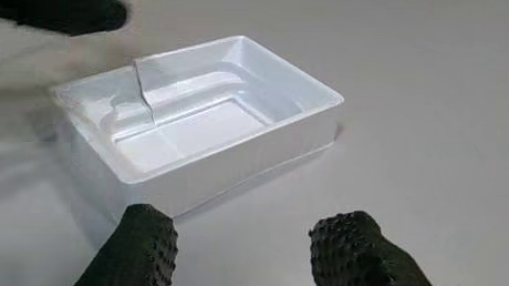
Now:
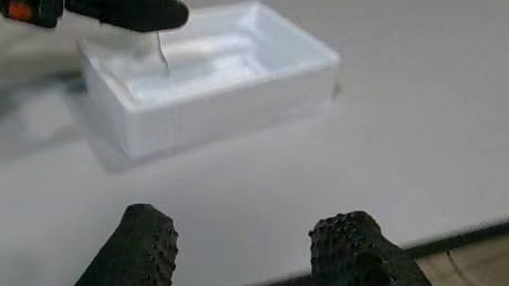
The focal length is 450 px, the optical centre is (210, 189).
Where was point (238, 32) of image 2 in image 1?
[224, 71]
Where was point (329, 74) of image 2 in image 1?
[331, 116]
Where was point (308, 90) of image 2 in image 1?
[309, 135]
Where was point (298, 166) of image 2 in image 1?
[306, 229]
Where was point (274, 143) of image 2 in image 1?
[277, 201]
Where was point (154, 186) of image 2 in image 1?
hidden
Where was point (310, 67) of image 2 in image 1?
[311, 111]
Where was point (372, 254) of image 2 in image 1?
on the gripper
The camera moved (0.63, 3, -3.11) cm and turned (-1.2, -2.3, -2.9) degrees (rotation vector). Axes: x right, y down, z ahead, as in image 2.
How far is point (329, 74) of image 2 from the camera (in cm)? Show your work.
In image 1: (331, 116)
Lens distortion: small
Without the rotation = (331, 116) rotated by (1.2, 2.3, 2.9) degrees = (355, 112)
Disparity in y = 112 - 74 = 38 px
Pixels from centre = 112 - 189 = -77 px
Depth = (focal length · move down - pixels from centre · move ahead) / disparity = (450 · 3 - (-77) · (-3.11)) / 38 = (1350 - 239.47) / 38 = 1110.53 / 38 = 29.2 cm
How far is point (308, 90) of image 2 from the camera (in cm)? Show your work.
In image 1: (309, 135)
Lens distortion: small
Without the rotation = (309, 135) rotated by (1.2, 2.3, 2.9) degrees = (331, 130)
Disparity in y = 130 - 90 = 40 px
Pixels from centre = 130 - 189 = -59 px
Depth = (focal length · move down - pixels from centre · move ahead) / disparity = (450 · 3 - (-59) · (-3.11)) / 40 = (1350 - 183.49) / 40 = 1166.51 / 40 = 29.2 cm
